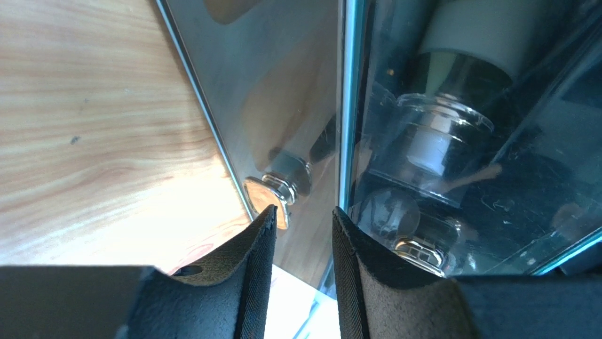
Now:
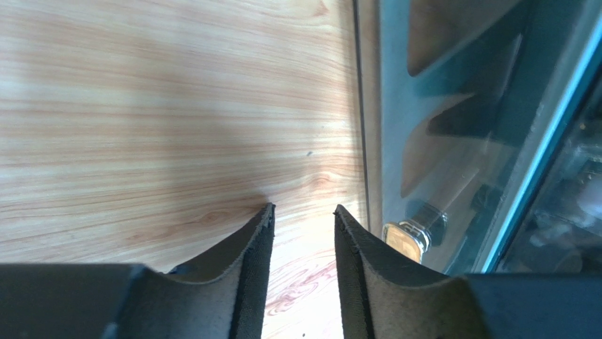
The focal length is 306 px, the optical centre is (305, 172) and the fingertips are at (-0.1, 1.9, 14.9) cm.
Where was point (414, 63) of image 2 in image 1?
[223, 11]
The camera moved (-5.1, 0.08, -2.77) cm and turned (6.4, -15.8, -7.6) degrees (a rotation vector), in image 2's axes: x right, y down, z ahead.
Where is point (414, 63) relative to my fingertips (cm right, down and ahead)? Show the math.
In image 1: (223, 11)
Lens distortion: small
With the camera's turn undone = (223, 11) rotated by (-6.4, 15.8, 7.6) degrees = (329, 53)
Parallax in x = 329 - 414 = -85 px
Pixels from centre = 329 - 305 = 24 px
Depth = (focal length * move right - pixels from centre * move ahead) / parallax = (306 * (-5.1) - 24 * (-2.77)) / (-85) = (-1560.6 - (-66.48)) / (-85) = -1494.12 / (-85) = 17.6 cm
Right of the camera = (x - centre x) * depth / focal length = (414 - 305) * 17.6 / 306 = 6.3 cm
Down from the camera = (y - centre y) * depth / focal length = (63 - 172) * 17.6 / 306 = -6.3 cm
Offset = (right, down, depth) - fingertips = (6.3, -6.3, 17.6) - (-0.1, 1.9, 14.9) = (6.4, -8.2, 2.7) cm
Would closing now pinch that exact spot? no
